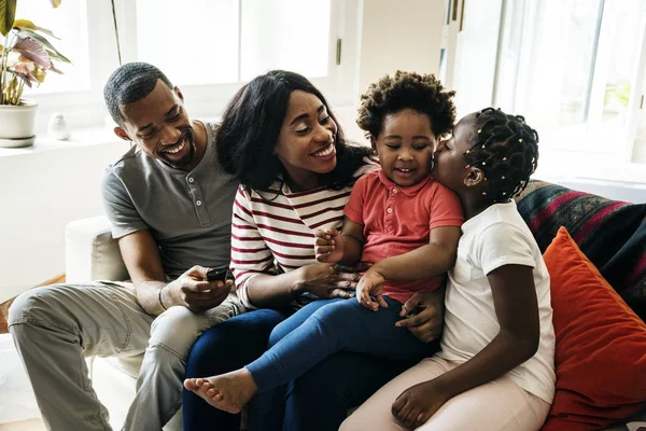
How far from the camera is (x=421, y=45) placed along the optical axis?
128 inches

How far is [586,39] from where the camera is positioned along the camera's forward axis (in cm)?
407

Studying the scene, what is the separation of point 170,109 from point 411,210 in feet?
2.26

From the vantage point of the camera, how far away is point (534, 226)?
1.66 m

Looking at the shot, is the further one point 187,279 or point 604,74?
point 604,74

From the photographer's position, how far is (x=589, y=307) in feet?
4.59

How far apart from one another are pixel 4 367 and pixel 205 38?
4.95 feet

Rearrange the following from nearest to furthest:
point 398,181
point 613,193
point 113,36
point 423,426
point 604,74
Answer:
point 423,426 < point 398,181 < point 113,36 < point 613,193 < point 604,74

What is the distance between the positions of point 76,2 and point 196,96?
23.0 inches

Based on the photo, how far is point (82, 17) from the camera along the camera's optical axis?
8.55ft

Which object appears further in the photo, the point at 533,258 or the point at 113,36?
the point at 113,36

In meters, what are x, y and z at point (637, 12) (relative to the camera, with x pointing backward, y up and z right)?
(-3.95, 1.15, 1.78)

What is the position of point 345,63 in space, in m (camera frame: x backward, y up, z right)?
(-3.20, 0.70, 0.10)

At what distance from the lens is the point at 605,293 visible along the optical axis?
1405mm

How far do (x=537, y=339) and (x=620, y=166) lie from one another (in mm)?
2846

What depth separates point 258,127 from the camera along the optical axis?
1676 mm

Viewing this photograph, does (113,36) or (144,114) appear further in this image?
(113,36)

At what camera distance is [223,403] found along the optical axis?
134 cm

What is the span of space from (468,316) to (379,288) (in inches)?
7.6

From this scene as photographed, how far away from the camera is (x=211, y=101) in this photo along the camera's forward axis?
2.97 m

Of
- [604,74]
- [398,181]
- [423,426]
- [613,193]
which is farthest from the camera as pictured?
[604,74]

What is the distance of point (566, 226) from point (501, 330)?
0.40 metres

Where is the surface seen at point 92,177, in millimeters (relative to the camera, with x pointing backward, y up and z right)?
(-2559, 140, -848)
